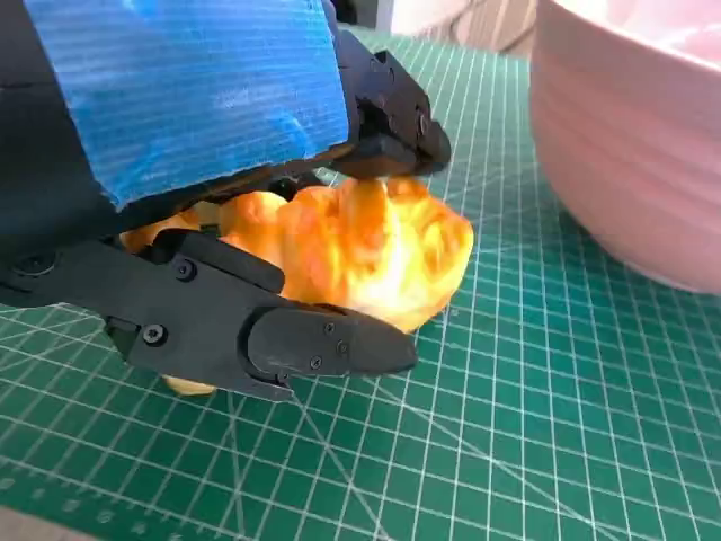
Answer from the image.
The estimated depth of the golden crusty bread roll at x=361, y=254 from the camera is 12.4 cm.
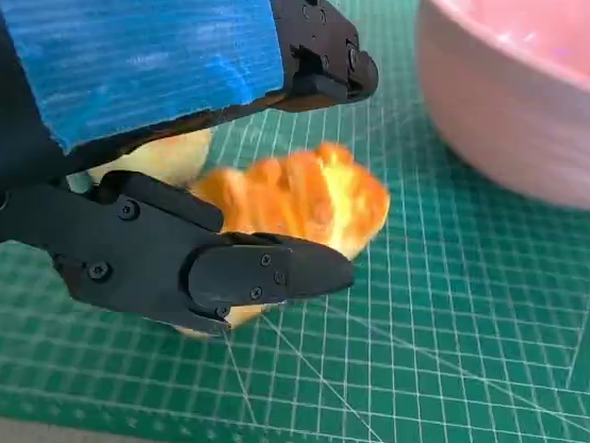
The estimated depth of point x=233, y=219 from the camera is 15.8 cm.
